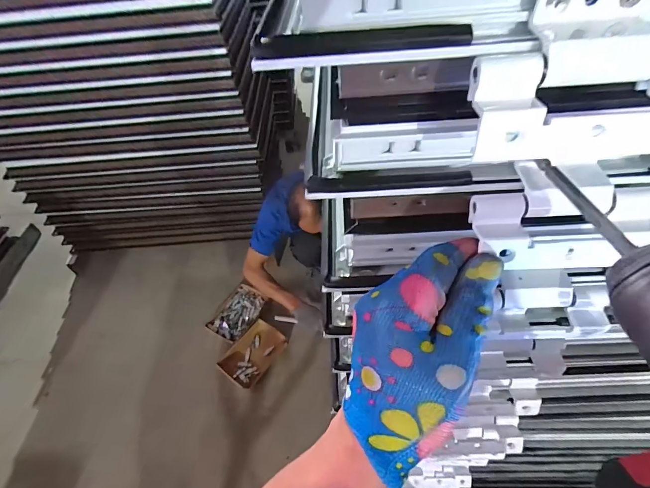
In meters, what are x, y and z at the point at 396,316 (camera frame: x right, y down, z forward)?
(0.038, 0.038, 0.186)

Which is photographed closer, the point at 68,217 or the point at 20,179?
the point at 20,179

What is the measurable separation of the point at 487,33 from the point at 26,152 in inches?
77.56

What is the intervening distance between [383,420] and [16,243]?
246.0cm

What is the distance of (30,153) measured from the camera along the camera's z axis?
5.134 feet

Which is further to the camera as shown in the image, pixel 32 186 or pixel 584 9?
pixel 32 186

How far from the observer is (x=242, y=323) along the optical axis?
1620 mm

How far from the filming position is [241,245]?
2.033m

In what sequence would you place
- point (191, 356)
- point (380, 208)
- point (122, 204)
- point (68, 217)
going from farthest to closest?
point (122, 204), point (68, 217), point (191, 356), point (380, 208)

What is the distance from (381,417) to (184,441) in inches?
58.73

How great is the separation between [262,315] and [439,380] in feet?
4.983

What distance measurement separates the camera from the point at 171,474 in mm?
1329

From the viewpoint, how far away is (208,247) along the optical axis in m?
1.930

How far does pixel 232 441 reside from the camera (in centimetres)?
141.2

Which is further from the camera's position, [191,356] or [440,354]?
[191,356]

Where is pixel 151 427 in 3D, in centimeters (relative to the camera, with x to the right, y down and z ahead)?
(-65.1, 68.7, 132.5)

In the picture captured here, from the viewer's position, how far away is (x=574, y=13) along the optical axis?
0.518 feet

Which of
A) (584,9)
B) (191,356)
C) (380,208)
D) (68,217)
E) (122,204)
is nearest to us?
(584,9)

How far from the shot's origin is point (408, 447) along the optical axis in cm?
18.4

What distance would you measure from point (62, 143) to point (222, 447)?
158.6 cm

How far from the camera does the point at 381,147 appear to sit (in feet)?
0.717

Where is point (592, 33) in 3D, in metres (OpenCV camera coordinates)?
(0.123, -0.097, 0.163)

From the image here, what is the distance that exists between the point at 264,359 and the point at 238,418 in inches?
9.71
